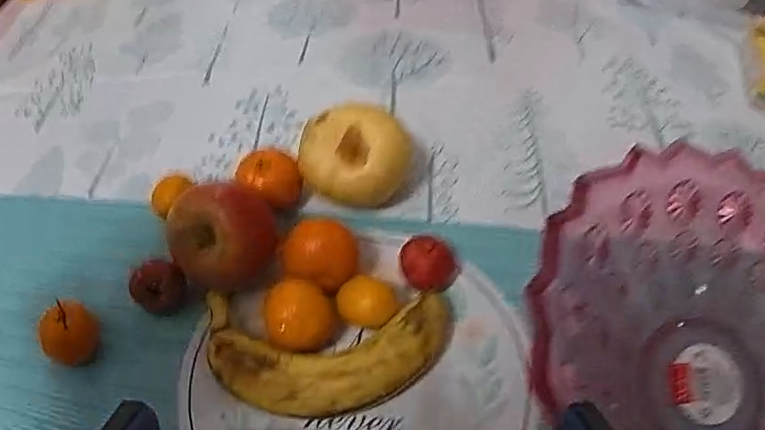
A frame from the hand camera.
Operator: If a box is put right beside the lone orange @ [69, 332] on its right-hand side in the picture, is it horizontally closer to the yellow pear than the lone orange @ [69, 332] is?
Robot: yes
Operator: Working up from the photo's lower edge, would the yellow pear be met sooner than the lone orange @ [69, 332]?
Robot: no
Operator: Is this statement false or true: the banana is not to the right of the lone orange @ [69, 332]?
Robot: false
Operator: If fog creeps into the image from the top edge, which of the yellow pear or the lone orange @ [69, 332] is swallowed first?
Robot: the yellow pear
